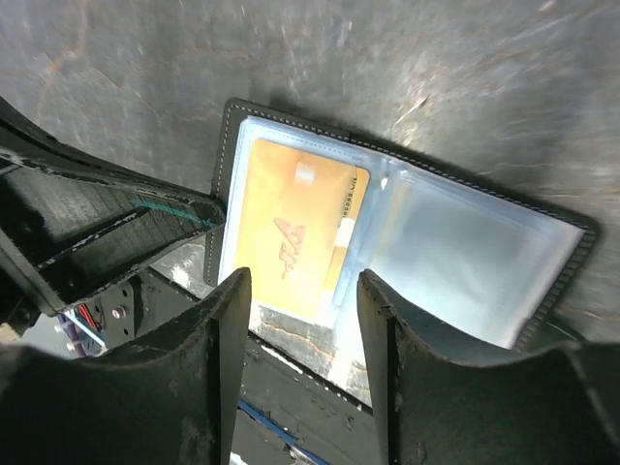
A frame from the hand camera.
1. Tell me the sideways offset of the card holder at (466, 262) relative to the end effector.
6.9 centimetres to the right
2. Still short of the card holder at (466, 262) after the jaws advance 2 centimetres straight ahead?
no
